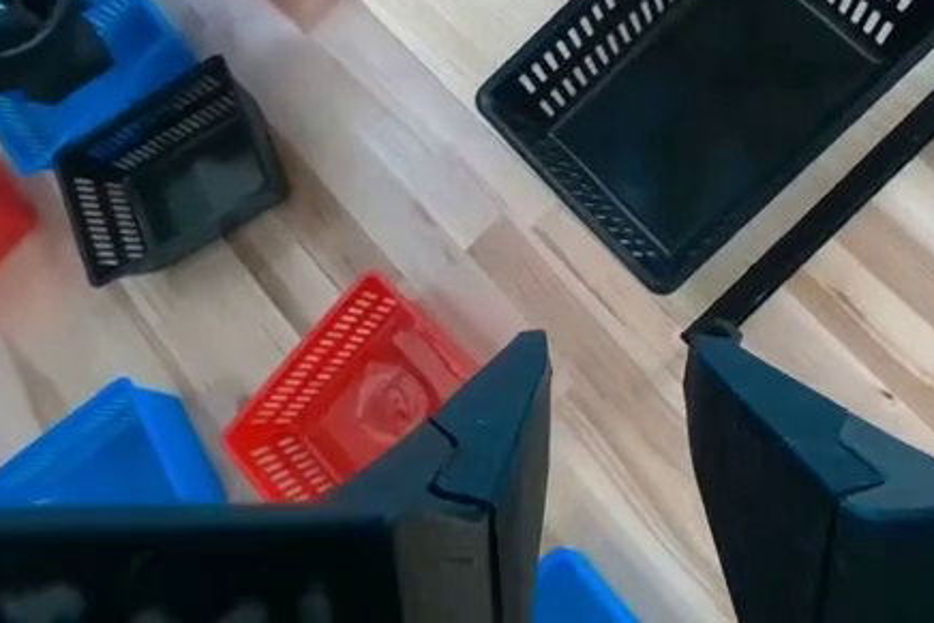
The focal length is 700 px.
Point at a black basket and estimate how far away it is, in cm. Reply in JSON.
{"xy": [168, 176], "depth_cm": 54.9}
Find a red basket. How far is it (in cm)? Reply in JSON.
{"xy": [373, 373], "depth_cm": 48.6}
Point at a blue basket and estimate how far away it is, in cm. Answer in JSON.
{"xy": [35, 127], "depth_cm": 53.2}
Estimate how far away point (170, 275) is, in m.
0.534
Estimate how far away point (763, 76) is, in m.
0.307
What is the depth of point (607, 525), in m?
0.441
